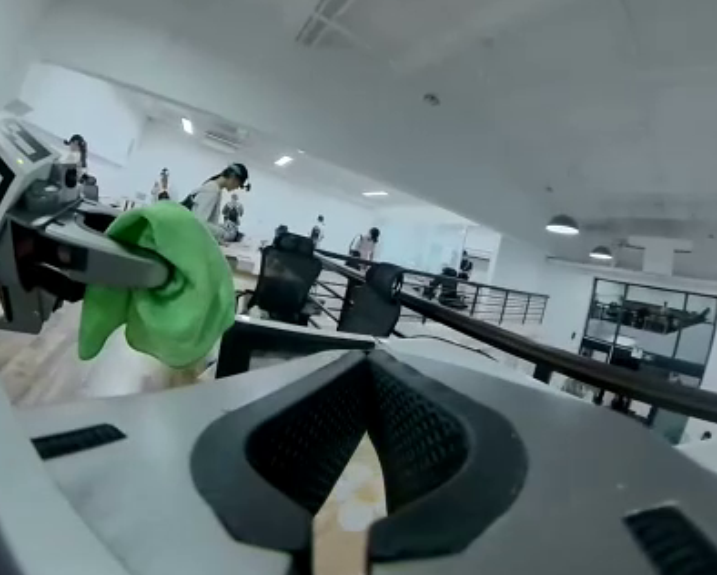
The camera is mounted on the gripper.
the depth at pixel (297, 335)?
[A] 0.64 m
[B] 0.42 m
A
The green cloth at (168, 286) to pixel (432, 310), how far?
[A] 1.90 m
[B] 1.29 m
B
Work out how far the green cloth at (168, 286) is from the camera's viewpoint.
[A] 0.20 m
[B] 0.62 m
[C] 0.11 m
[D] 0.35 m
A
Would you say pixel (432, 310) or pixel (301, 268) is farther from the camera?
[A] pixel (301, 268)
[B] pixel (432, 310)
A
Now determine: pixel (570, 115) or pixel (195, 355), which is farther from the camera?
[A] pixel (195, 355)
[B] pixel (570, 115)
B
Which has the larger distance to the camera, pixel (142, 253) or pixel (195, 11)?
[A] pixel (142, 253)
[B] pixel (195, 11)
B
